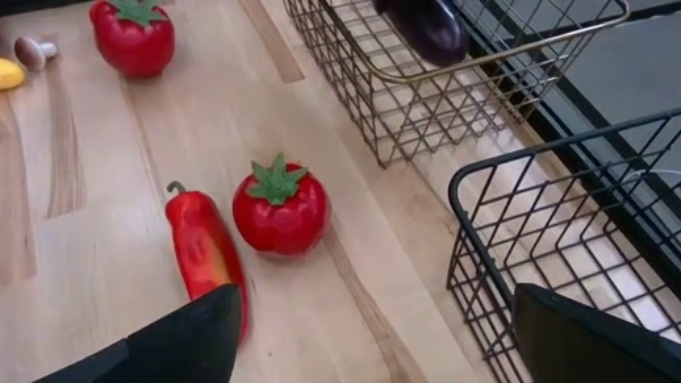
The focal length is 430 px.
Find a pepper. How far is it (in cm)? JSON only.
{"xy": [205, 257], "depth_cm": 29.4}
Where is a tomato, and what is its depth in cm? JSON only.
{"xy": [280, 208], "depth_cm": 28.4}
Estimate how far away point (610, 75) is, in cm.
182.9
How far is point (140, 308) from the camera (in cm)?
30.6
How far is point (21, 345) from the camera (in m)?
0.29
